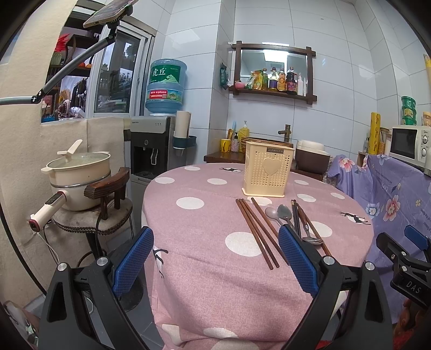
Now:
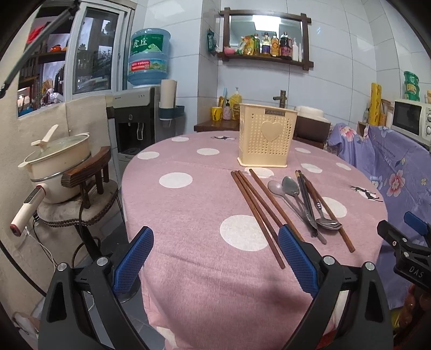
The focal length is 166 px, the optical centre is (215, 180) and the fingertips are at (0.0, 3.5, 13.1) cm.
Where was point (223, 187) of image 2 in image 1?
[229, 212]
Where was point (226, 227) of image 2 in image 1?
[230, 240]
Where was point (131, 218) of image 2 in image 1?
[155, 229]
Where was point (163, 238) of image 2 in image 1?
[182, 244]
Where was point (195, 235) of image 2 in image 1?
[207, 244]
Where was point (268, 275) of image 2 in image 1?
[259, 273]
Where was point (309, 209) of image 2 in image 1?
[298, 230]
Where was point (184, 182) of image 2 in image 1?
[197, 205]
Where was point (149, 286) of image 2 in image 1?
[163, 283]
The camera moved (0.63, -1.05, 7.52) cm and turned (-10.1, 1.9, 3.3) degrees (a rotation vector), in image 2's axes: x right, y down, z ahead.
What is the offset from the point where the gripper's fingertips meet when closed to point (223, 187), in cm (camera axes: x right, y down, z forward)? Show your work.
Match in image 1: (229, 212)
Lens distortion: small
Corrected for the turn = (229, 212) rotated by (10.1, -1.9, -3.3) degrees = (224, 182)
Disparity in y = 182 - 187 = -5 px, too small to triangulate
Depth by eye ≈ 31.3 cm
Right of the camera = (x - centre x) × depth / focal length = (223 - 215) × 31.3 / 166 = 1.5 cm
Down from the camera = (y - centre y) × depth / focal length = (187 - 180) × 31.3 / 166 = 1.3 cm
Offset = (right, down, depth) - fingertips = (1.5, 1.3, 31.3) - (0.0, 3.5, 13.1) = (1.5, -2.2, 18.2) cm
Between the fingers? no
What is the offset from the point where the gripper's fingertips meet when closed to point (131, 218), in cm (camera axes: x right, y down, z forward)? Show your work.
Match in image 1: (155, 229)
Lens distortion: too large to triangulate
Depth by eye ≈ 22.7 cm
Right of the camera ≈ -13.1 cm
Down from the camera ≈ 5.8 cm
Offset = (right, down, depth) - fingertips = (-13.1, 5.8, 22.7) - (0.0, 3.5, 13.1) = (-13.1, 2.3, 9.6) cm
Between the fingers? no
